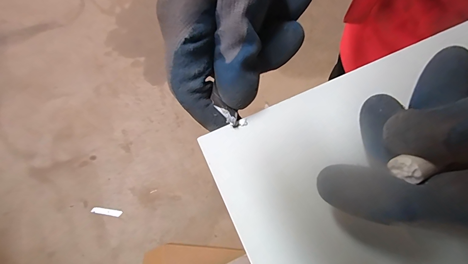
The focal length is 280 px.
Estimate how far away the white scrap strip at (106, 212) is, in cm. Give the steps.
Edges: (91, 209), (121, 214)
True size ≈ 10.1 cm
Size in the image = √((121 - 91)² + (214 - 209)²) = 30 px
Depth = focal length × true size / size in the image = 280 × 10.1 / 30 = 94.3 cm
